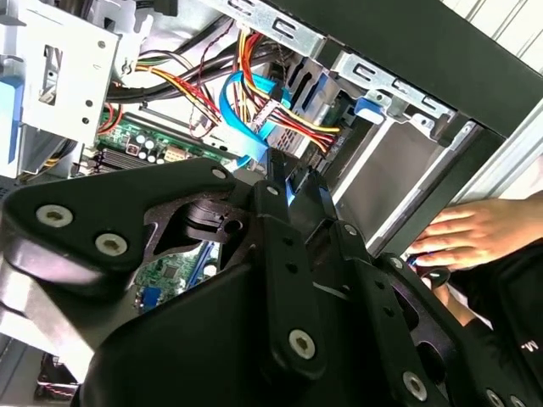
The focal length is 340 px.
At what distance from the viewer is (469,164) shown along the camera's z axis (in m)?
0.210

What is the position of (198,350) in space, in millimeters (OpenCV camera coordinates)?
(-13, 28, 62)

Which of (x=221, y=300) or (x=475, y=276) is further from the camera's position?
(x=475, y=276)

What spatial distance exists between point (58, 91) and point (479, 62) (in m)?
0.213

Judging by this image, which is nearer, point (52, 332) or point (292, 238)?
point (52, 332)

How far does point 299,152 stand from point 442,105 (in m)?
0.087

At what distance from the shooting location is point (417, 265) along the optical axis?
0.487 meters

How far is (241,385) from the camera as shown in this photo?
60mm

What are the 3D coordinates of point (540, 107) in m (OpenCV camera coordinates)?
(0.324, -0.114, 0.400)

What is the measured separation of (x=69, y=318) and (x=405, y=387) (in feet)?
0.218

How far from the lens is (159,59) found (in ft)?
0.950

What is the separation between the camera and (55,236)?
6.3 centimetres

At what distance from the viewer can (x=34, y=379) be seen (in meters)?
0.329

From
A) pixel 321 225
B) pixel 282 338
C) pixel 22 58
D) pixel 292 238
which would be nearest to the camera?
pixel 282 338

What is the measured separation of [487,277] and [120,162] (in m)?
0.875

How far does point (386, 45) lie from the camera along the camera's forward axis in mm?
161

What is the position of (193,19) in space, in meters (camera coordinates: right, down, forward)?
(-0.068, -0.161, 0.294)

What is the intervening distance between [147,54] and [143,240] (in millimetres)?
260

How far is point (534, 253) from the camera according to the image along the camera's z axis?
28.91 inches

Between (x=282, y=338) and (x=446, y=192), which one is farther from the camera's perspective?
(x=446, y=192)

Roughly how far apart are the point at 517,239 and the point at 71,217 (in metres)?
0.546

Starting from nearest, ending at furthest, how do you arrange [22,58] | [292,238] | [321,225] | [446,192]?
[292,238] → [321,225] → [22,58] → [446,192]

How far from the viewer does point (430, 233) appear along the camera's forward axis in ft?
1.529
